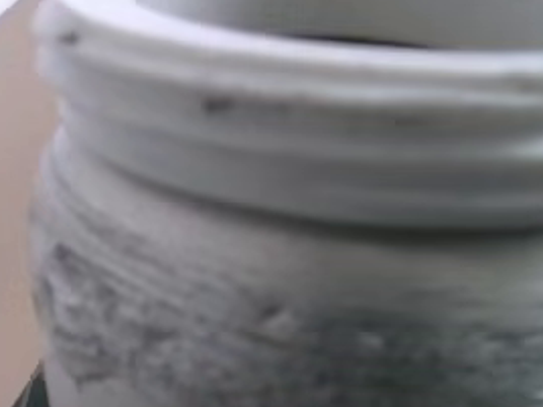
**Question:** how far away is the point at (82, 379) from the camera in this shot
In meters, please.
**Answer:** 0.056

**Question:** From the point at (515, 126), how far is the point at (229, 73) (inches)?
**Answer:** 0.7

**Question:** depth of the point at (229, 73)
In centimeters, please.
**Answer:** 5.3

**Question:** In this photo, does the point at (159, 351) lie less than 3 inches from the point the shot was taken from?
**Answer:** Yes

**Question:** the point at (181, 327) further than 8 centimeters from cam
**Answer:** No

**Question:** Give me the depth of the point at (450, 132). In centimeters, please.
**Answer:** 5.2

